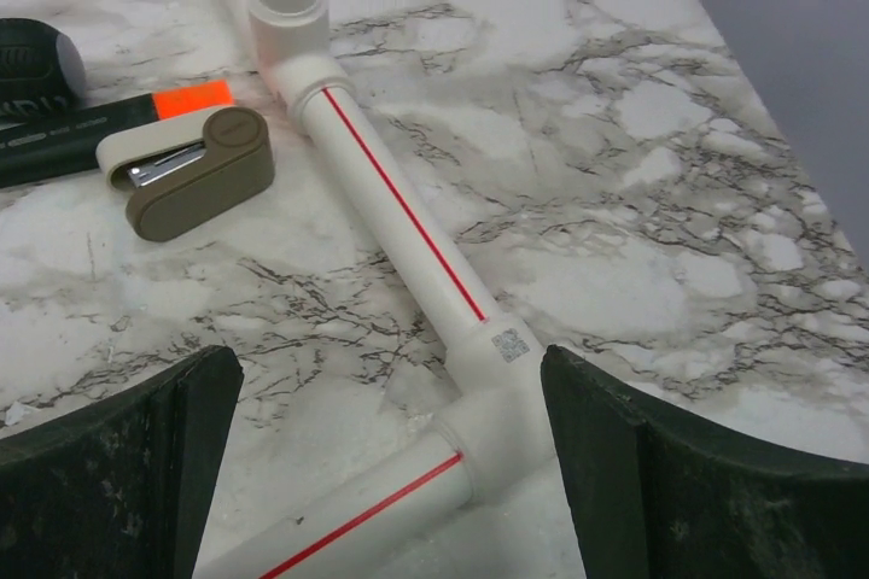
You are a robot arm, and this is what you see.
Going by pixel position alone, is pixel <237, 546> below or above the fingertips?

Below

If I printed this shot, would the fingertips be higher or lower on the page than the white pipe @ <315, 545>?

Higher

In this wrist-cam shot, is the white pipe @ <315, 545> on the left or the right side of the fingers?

Left

